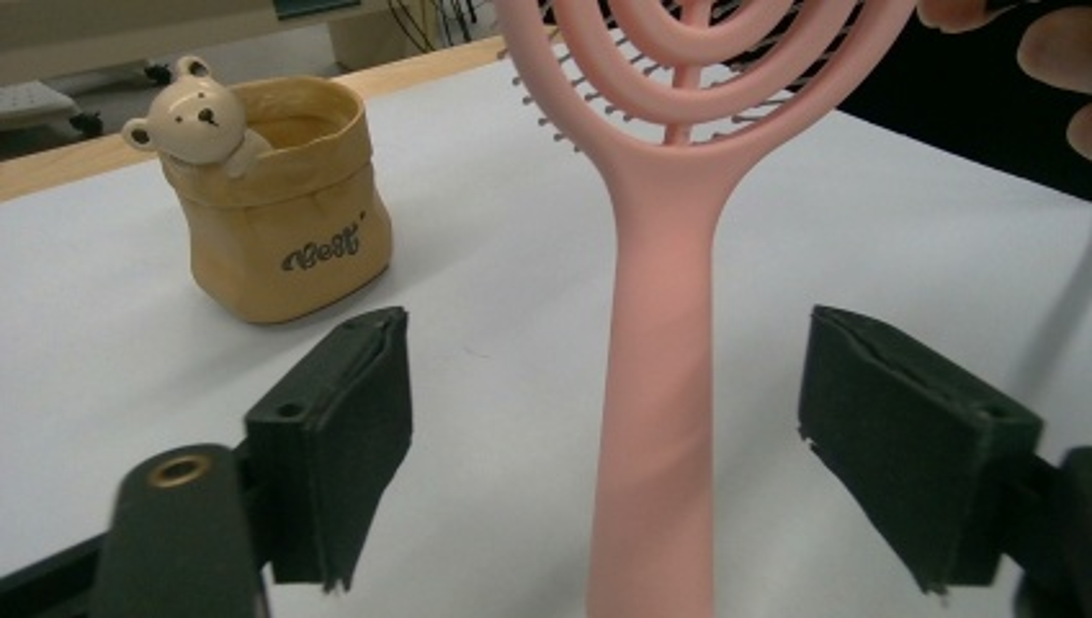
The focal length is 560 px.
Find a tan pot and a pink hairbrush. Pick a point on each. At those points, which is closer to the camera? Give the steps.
Tan pot: at (289, 225), depth: about 21.1 cm
Pink hairbrush: at (804, 45), depth: about 9.5 cm
Comparison: 9.5 < 21.1
Answer: pink hairbrush
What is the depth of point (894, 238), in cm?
30.9
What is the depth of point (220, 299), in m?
0.233
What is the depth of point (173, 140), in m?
0.173
